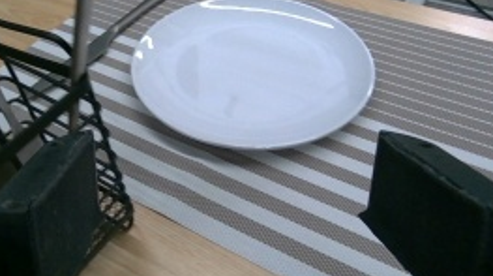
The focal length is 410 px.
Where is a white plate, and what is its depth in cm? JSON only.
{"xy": [255, 68], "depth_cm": 35.6}
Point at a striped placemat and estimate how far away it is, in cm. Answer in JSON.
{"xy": [471, 92], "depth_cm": 33.0}
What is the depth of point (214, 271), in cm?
24.0
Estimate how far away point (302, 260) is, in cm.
24.2
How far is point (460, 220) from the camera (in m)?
0.072
